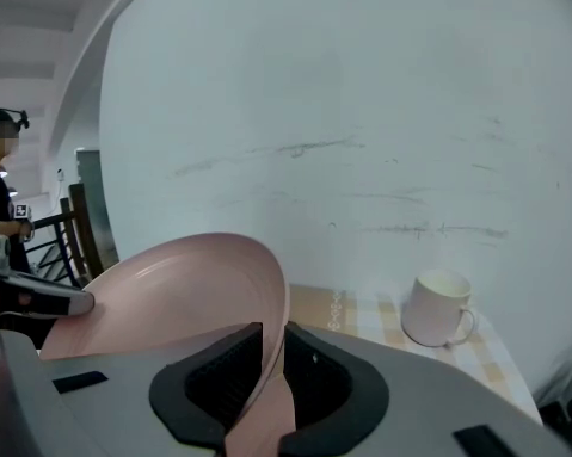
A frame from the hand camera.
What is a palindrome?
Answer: A palindrome is a word or phrase that reads the same forwards and backwards.
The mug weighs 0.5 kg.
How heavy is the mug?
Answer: The mug weighs 0.5 kg.
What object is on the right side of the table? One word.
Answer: Mug
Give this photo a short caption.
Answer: Gripper holding a pink plate
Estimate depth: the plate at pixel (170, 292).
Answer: around 169mm
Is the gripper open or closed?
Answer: Closed on the plate's edge
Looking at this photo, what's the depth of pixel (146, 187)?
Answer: around 512mm
